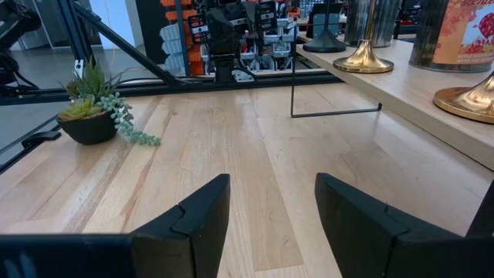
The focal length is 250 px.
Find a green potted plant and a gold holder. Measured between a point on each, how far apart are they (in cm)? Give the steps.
Green potted plant: pixel (96, 115), depth ≈ 43.6 cm
Gold holder: pixel (465, 101), depth ≈ 17.2 cm
Gap across the image ≈ 41.7 cm
Depth gap = 43.6 - 17.2 = 26.4 cm
Straight-line distance = √(gap across the image² + depth gap²) = √(41.7² + 26.4²) = 49.4 cm
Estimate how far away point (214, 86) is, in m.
0.72
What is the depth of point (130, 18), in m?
3.93
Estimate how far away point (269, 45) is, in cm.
236.3
